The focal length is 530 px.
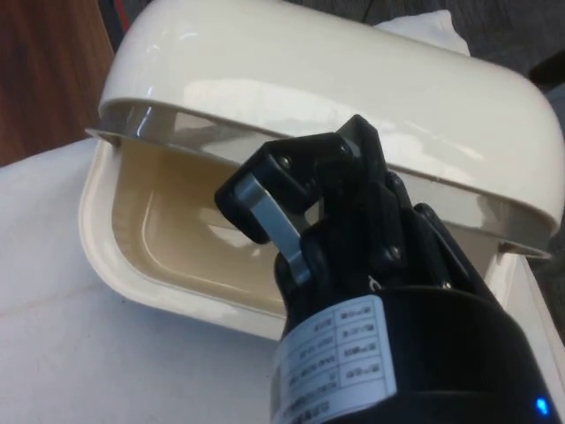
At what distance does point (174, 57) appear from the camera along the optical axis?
30.0cm

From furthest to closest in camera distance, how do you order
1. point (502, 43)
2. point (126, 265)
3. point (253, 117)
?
point (502, 43) > point (126, 265) > point (253, 117)

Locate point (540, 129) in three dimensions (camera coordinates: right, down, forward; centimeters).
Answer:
(15.6, -5.6, 32.9)

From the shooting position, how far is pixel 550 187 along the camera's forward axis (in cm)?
32.7

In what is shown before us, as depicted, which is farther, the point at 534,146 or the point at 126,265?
the point at 126,265

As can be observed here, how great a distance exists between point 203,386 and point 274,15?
14.53 inches

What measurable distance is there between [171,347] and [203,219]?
0.432 ft

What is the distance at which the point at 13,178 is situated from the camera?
54.1 cm

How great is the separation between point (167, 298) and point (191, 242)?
0.471 ft

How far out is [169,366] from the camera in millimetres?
537

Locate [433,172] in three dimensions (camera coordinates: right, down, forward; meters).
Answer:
(0.086, -0.028, 0.309)

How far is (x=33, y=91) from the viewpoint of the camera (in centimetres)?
56.7

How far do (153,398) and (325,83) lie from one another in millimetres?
372

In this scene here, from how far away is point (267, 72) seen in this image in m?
0.304

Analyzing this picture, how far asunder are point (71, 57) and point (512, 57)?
121.9 cm

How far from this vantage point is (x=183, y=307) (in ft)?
1.333

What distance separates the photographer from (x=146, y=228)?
0.536 meters

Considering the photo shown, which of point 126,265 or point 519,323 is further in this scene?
point 519,323

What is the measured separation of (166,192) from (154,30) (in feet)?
0.828

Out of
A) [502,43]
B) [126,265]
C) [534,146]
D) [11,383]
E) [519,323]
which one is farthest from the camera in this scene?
[502,43]

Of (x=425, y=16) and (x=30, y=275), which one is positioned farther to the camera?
(x=425, y=16)

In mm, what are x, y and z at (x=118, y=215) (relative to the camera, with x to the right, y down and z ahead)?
(-135, -5, 439)

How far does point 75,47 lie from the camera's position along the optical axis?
57.7 centimetres
